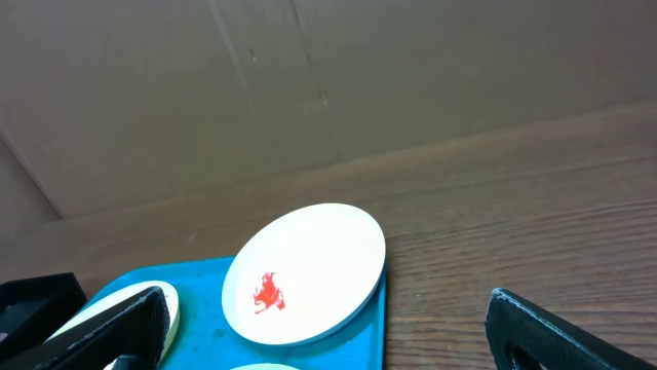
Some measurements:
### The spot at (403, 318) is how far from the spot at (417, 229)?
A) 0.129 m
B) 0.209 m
A) 0.129 m

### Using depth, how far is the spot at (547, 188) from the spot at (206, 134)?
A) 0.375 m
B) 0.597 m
B) 0.597 m

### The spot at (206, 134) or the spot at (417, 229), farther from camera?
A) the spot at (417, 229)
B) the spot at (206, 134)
B) the spot at (206, 134)

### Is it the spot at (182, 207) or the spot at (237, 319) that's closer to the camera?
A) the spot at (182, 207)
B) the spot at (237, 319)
B) the spot at (237, 319)

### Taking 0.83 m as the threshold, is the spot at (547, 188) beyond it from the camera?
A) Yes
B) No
B) No

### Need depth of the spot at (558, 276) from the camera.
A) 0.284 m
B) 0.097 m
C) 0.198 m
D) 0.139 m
A) 0.284 m

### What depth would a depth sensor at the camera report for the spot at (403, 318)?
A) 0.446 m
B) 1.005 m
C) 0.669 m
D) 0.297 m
D) 0.297 m

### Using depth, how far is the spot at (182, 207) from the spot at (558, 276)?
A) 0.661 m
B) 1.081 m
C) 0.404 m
A) 0.661 m

